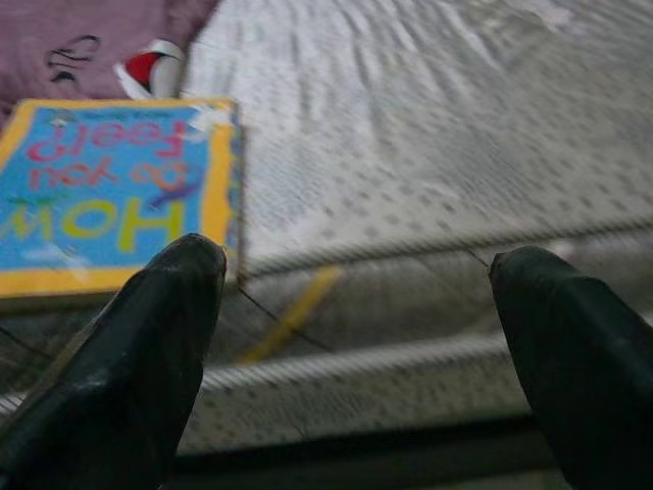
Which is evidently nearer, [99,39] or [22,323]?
[22,323]

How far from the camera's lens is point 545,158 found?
32.6 cm

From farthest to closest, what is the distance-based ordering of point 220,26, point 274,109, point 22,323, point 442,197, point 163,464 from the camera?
point 220,26 > point 274,109 > point 442,197 > point 22,323 > point 163,464

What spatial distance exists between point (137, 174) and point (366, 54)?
311 mm

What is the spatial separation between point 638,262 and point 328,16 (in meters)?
0.49

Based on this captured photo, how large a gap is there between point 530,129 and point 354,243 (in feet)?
0.67

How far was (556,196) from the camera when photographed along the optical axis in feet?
0.97

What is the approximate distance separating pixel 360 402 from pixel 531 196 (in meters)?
0.20

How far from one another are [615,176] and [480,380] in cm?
18.3

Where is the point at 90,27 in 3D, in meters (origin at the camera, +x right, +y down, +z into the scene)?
(-0.276, -0.253, 0.494)

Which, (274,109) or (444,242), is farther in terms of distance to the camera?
(274,109)

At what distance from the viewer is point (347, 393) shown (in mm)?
314

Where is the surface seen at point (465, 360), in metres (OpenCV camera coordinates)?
(0.101, 0.086, 0.299)

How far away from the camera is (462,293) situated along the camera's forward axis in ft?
0.88

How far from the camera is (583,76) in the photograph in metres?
0.42

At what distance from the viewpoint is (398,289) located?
0.867 ft

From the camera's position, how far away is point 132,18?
0.50m

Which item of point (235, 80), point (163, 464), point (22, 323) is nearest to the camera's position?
point (163, 464)

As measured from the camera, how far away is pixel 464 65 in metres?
0.45

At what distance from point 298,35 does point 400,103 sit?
0.22m

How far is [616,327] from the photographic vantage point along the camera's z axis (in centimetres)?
6.3

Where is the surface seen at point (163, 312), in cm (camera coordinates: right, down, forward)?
(-2.5, 1.1, 6.6)

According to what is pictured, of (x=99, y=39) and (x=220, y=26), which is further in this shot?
(x=220, y=26)
